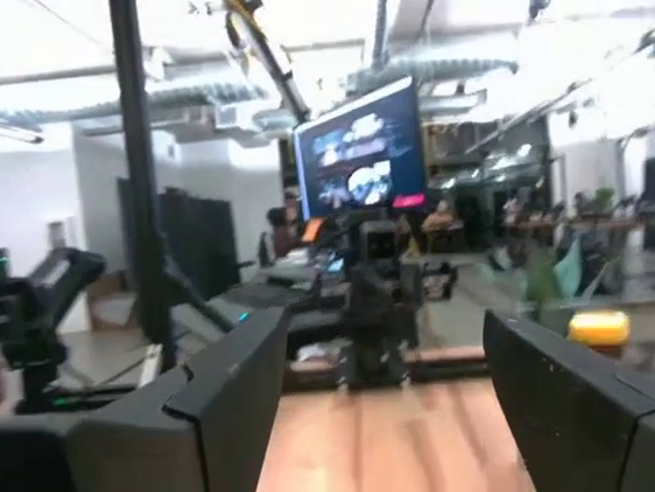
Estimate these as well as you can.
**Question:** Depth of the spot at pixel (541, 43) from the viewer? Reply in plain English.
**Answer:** The spot at pixel (541, 43) lies at roughly 4.42 m from the camera.

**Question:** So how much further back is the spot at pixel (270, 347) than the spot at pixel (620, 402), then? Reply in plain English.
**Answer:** The spot at pixel (270, 347) is farther from the camera than the spot at pixel (620, 402) by 0.03 m.

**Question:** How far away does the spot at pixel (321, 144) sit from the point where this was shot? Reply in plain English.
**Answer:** Seen from the camera, the spot at pixel (321, 144) lies at a depth of 1.47 m.

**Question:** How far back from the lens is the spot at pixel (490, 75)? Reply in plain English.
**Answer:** In this image, the depth of the spot at pixel (490, 75) is roughly 5.14 m.

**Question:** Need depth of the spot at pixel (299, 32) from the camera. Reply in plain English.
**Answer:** From the viewpoint of this photo, the spot at pixel (299, 32) is 4.15 m away.

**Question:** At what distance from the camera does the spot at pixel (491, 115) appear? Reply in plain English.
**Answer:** From where the picture was taken, the spot at pixel (491, 115) is about 5.28 m away.

